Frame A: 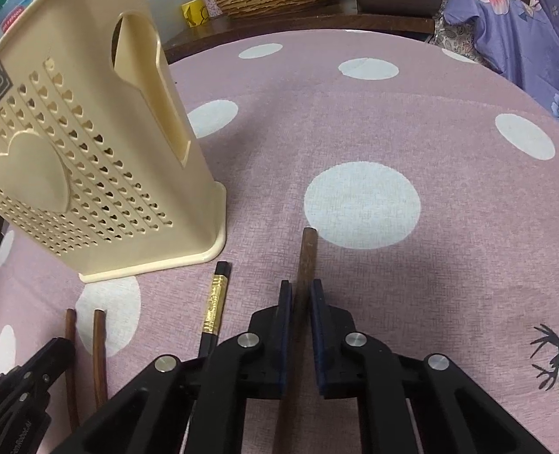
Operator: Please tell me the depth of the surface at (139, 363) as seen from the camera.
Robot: 12.5 centimeters
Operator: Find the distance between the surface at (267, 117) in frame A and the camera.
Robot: 22.8 centimeters
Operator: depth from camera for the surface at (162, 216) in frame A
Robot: 12.2 centimeters
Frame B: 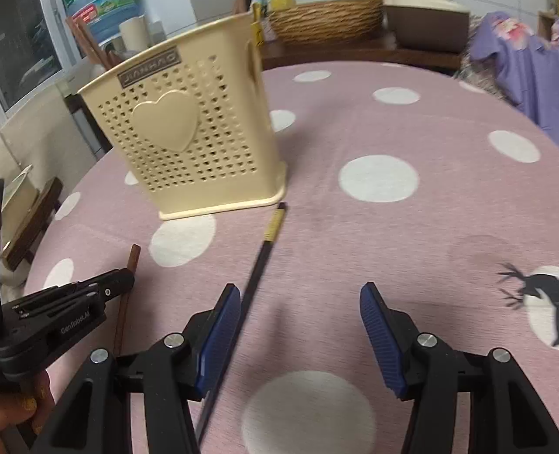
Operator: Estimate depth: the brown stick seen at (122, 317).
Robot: 18.7 centimeters
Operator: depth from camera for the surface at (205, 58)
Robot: 13.8 centimeters
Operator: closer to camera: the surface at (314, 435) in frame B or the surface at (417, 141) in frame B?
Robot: the surface at (314, 435) in frame B
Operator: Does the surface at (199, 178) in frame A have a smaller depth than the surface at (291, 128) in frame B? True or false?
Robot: true
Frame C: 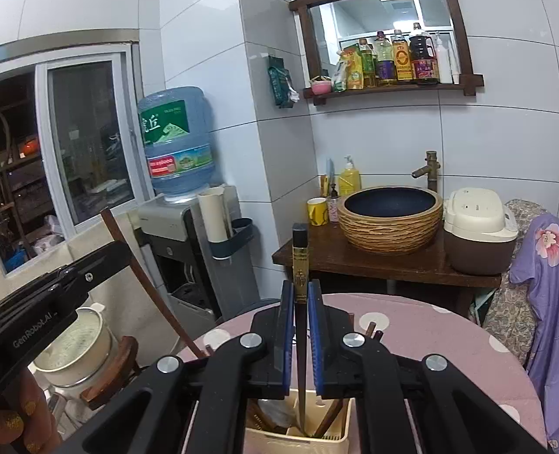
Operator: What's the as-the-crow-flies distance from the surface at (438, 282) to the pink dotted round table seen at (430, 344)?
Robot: 27.8 centimeters
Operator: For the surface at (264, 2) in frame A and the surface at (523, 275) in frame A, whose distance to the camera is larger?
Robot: the surface at (264, 2) in frame A
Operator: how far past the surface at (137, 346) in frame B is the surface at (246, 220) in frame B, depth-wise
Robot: 6.0 centimeters
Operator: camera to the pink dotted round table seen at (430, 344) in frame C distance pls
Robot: 45.7 centimeters
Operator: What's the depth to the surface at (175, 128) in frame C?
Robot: 81.7 centimeters
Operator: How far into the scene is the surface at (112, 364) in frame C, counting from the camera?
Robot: 51.4 centimeters
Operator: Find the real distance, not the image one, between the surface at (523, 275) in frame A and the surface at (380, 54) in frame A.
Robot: 30.9 centimeters
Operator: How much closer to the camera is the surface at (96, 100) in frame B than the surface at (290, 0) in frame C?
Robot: 78.7 centimeters
